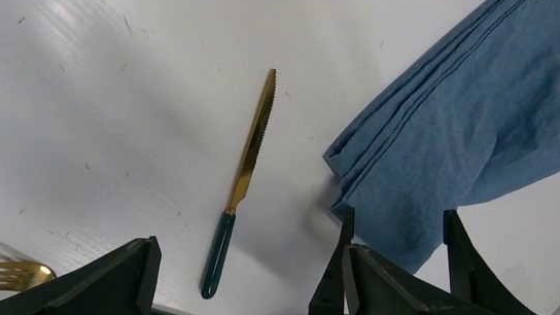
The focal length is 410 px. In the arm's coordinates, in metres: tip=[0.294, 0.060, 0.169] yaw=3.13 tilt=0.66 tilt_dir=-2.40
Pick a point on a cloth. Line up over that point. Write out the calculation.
Cloth: at (487, 115)
Going straight down, the gripper lands at: (142, 140)
Error right in the image ≈ 0.337 m
Error up in the image ≈ -0.014 m (as if seen from straight overhead; perspective puts the point's pixel above the landing spot)
Image right, in the arm's axes = (cos(yaw), sin(yaw)) = (cos(3.13), sin(3.13)) = (-1.000, 0.012)
Image up, in the arm's axes = (-sin(yaw), cos(yaw)) = (-0.012, -1.000)
Move = error right × image right + error up × image up = 0.337 × (-1.000, 0.012) + (-0.014) × (-0.012, -1.000) = (-0.337, 0.018) m
Goal = tip + move = (0.294, 0.060) + (-0.337, 0.018) = (-0.043, 0.078) m
Length of the move = √((-0.337)² + 0.018²) = 0.337 m
Already lined up (within 0.02 m)? 0.337 ≥ 0.02, so no
